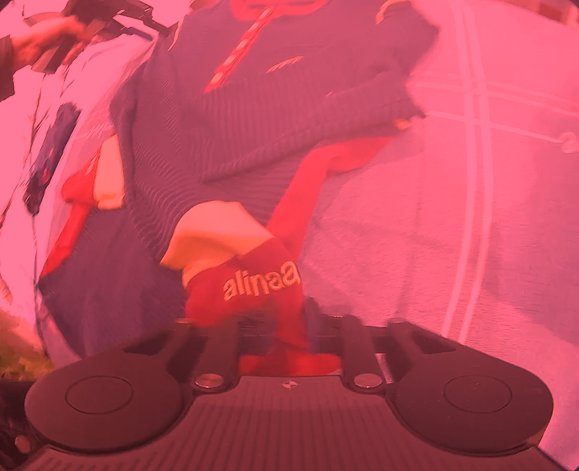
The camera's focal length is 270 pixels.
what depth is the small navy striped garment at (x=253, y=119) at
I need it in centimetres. around 18.8 centimetres
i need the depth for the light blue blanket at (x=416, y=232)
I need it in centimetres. around 13.9 centimetres
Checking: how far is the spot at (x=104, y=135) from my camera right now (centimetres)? around 30.4 centimetres
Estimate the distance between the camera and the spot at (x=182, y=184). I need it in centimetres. around 19.0 centimetres
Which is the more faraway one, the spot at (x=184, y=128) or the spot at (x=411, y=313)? the spot at (x=184, y=128)
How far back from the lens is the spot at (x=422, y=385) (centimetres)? around 5.1 centimetres
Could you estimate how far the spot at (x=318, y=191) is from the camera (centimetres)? around 15.6 centimetres
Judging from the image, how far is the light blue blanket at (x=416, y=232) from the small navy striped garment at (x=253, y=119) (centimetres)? around 14.1 centimetres
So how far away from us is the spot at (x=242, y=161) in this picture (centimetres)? around 18.1 centimetres
